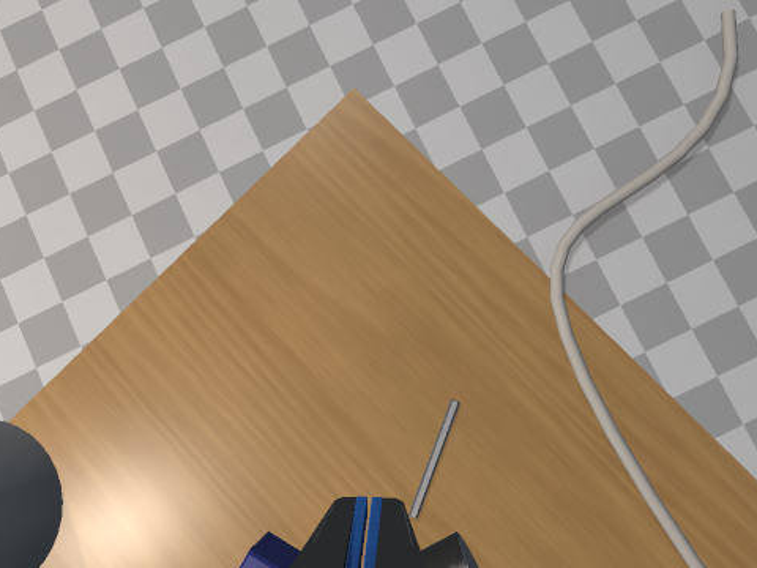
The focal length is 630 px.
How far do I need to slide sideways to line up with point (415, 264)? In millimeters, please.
right: 8 millimeters
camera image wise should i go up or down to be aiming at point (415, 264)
up
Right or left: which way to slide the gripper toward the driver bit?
right
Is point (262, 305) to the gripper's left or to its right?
left
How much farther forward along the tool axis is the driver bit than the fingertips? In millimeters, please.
104 millimeters
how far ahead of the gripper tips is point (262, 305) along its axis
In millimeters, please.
136 millimeters
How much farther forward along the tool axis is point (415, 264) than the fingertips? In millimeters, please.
141 millimeters
